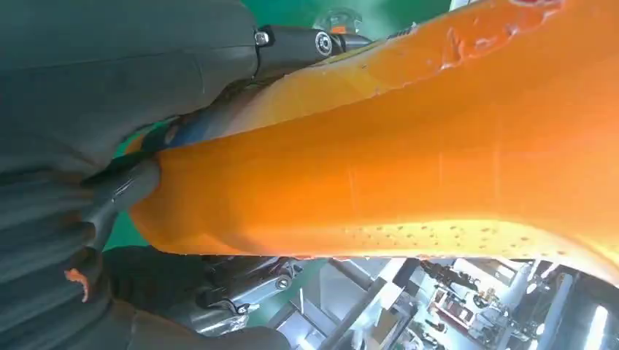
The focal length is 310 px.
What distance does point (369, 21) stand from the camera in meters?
0.480

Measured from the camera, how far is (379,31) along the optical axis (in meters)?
0.508

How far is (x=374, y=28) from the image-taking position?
1.631 ft
